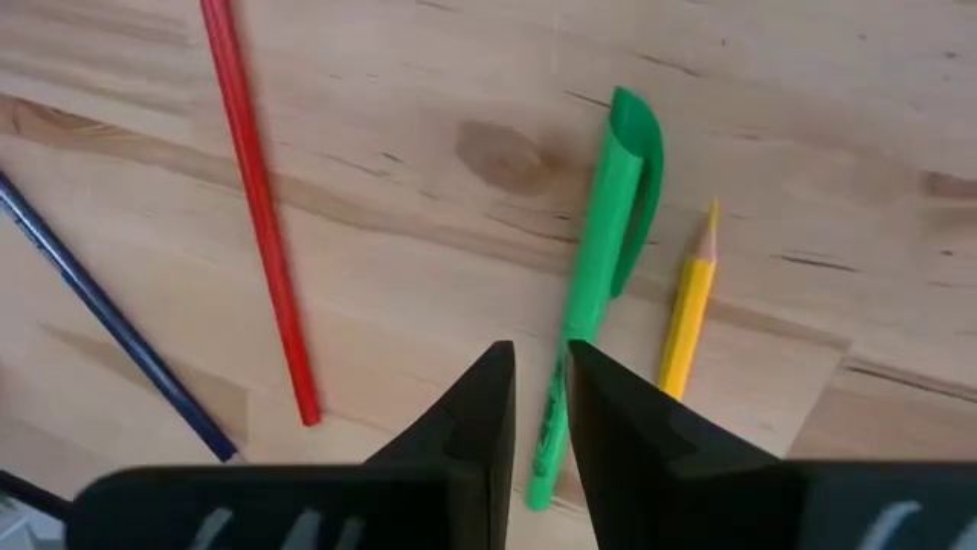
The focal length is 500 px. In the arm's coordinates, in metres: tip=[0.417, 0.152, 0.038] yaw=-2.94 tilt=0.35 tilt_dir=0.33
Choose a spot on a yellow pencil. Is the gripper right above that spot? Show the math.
Yellow pencil: at (687, 323)
Going straight down, the gripper lands at: (576, 302)
Gap right in the image ≈ 0.030 m
Gap up in the image ≈ -0.004 m
Image right, in the arm's axes = (cos(yaw), sin(yaw)) = (cos(-2.94), sin(-2.94)) = (-0.980, -0.200)
Image up, in the arm's axes = (-sin(yaw), cos(yaw)) = (0.200, -0.980)
Move = gap right · image right + gap up · image up = 0.030 · (-0.980, -0.200) + (-0.004) · (0.200, -0.980) = (-0.030, -0.002) m
New position = tip + move = (0.417, 0.152) + (-0.030, -0.002) = (0.387, 0.150) m
Distance to move = √((-0.030)² + (-0.002)²) = 0.030 m
Lined up (within 0.02 m)? 0.030 ≥ 0.02, so no
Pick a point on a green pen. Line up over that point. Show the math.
Green pen: at (588, 260)
Going straight down, the gripper lands at: (576, 302)
Gap right in the image ≈ 0.002 m
Gap up in the image ≈ 0.013 m
Image right, in the arm's axes = (cos(yaw), sin(yaw)) = (cos(-2.94), sin(-2.94)) = (-0.980, -0.200)
Image up, in the arm's axes = (-sin(yaw), cos(yaw)) = (0.200, -0.980)
Move = gap right · image right + gap up · image up = 0.002 · (-0.980, -0.200) + 0.013 · (0.200, -0.980) = (0.001, -0.013) m
New position = tip + move = (0.417, 0.152) + (0.001, -0.013) = (0.418, 0.139) m
Distance to move = √(0.001² + (-0.013)²) = 0.013 m
Already lined up (within 0.02 m)? 0.013 < 0.02, so yes
